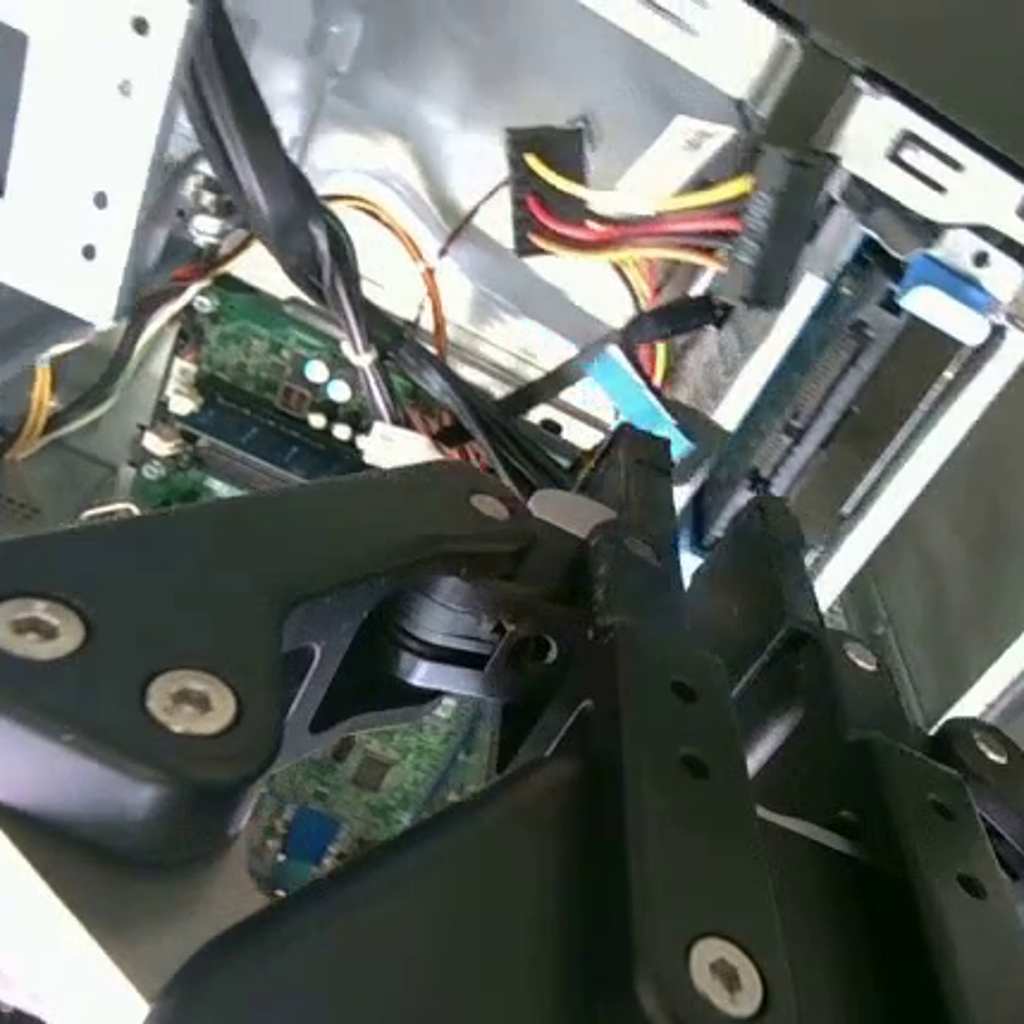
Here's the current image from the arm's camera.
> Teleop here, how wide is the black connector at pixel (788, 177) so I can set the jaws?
11 mm
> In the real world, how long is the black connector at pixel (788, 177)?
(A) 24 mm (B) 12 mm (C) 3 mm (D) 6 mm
(A) 24 mm
